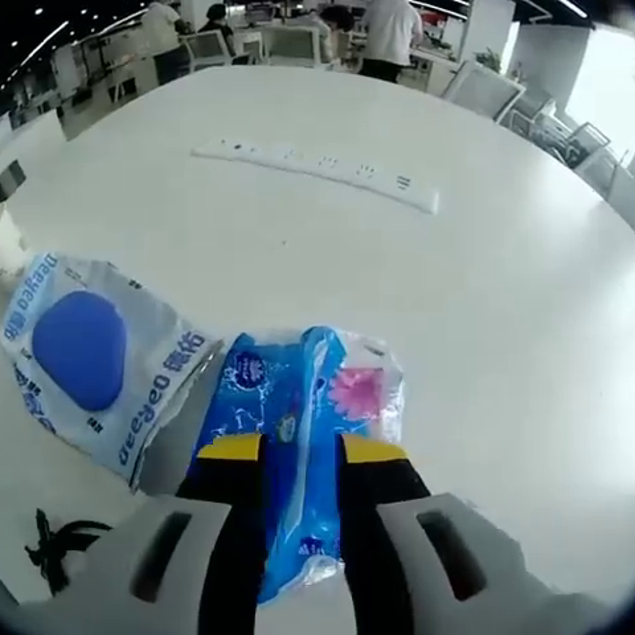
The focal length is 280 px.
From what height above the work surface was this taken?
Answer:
The camera is at 15.8 cm.
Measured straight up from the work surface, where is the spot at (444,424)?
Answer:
It's 0.0 cm up.
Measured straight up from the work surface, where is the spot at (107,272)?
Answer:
Its height is 1.6 cm.
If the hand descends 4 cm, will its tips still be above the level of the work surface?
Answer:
no
